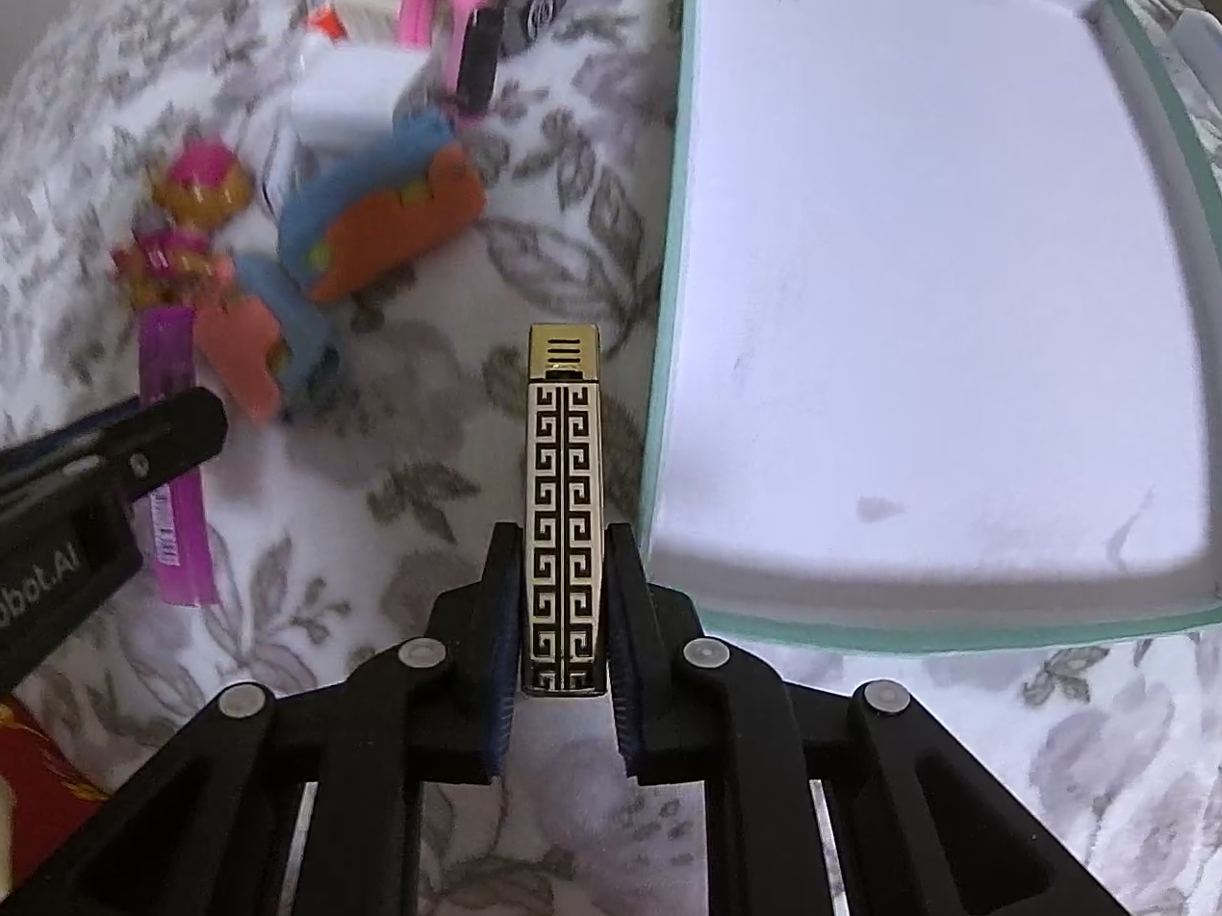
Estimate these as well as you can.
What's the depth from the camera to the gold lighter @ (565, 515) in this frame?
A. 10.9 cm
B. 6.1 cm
A

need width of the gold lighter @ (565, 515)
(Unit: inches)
0.6 in

